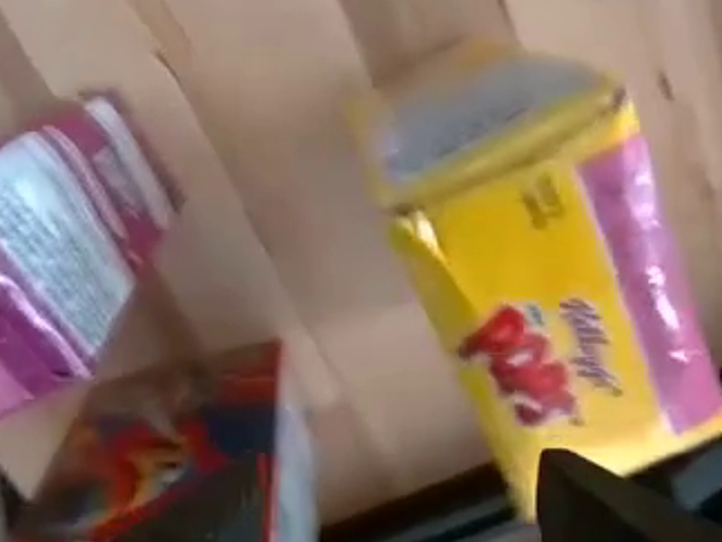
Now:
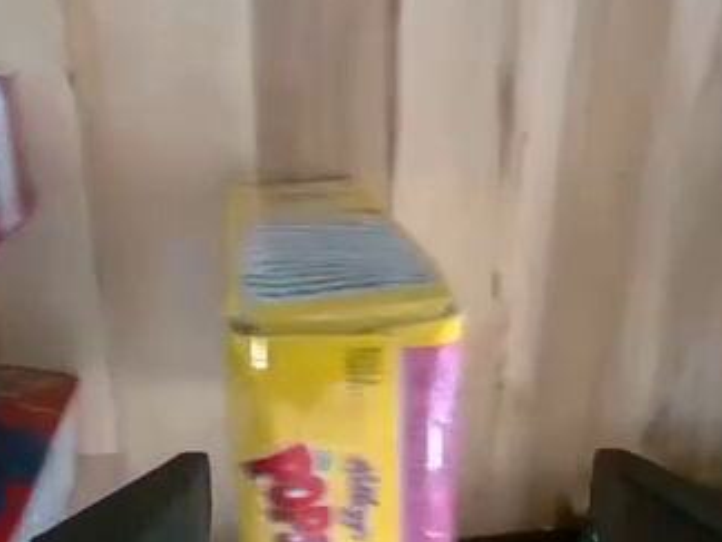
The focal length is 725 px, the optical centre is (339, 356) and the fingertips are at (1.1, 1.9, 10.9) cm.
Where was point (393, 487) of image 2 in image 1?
[620, 318]
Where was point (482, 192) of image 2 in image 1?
out of view
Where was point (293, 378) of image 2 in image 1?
[469, 241]
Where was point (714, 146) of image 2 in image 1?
out of view
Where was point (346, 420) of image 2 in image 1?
[542, 263]
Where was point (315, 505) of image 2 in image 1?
[542, 365]
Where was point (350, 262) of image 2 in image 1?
[488, 103]
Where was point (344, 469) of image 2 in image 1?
[559, 316]
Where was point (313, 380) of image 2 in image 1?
[491, 234]
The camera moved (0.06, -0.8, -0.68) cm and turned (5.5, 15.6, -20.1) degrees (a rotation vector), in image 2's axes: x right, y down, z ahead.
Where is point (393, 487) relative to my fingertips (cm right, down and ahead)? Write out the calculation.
In image 1: (620, 318)
Lens distortion: small
Corrected for the turn = (620, 318) rotated by (-5.5, -15.6, 20.1) degrees = (399, 447)
Shift in y = 447 - 487 = -40 px
Pixels from centre = 447 - 356 = 91 px
Depth = (focal length * move down - pixels from centre * move ahead) / shift = (725 * (-0.8) - 91 * (-0.68)) / (-40) = (-580 - (-61.88)) / (-40) = -518.12 / (-40) = 13.0 cm
Right of the camera = (x - centre x) * depth / focal length = (393 - 339) * 13.0 / 725 = 1.0 cm
Down from the camera = (y - centre y) * depth / focal length = (487 - 356) * 13.0 / 725 = 2.3 cm
From the fingertips = (right, down, depth) - fingertips = (1.0, 2.3, 13.0) - (1.1, 1.9, 10.9) = (-0.1, 0.4, 2.1) cm
Would the fingertips close on that exact spot? no
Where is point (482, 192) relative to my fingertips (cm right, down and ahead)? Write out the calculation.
In image 1: out of view, so can't triangulate
Depth by eye ~ 23.8 cm
Right of the camera = (x - centre x) * depth / focal length = (482 - 339) * 23.8 / 725 = 4.7 cm
Down from the camera = (y - centre y) * depth / focal length = (192 - 356) * 23.8 / 725 = -5.4 cm
From the fingertips = (right, down, depth) - fingertips = (4.7, -5.4, 23.8) - (1.1, 1.9, 10.9) = (3.6, -7.3, 12.9) cm
Would the fingertips close on that exact spot? no
